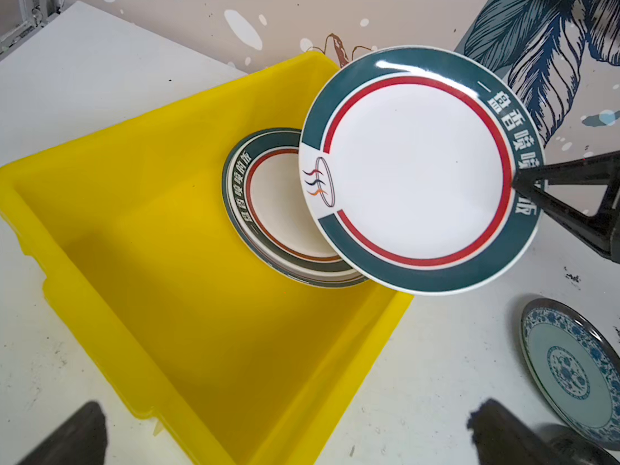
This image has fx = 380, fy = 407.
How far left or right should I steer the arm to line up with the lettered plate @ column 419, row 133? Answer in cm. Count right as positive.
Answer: +11.5
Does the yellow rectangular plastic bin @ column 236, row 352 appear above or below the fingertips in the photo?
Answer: Above
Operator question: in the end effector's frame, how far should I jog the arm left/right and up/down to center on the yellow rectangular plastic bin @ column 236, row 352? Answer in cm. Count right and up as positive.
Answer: -4.3, -15.5
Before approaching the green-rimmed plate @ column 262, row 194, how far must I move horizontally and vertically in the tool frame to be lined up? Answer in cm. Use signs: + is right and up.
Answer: -2.7, -8.3
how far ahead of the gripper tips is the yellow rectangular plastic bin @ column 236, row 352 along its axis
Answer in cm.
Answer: 16.4
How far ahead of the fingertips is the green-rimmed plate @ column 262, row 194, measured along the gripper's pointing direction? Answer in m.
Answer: 0.298
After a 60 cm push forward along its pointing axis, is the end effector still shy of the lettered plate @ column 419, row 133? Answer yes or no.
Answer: No
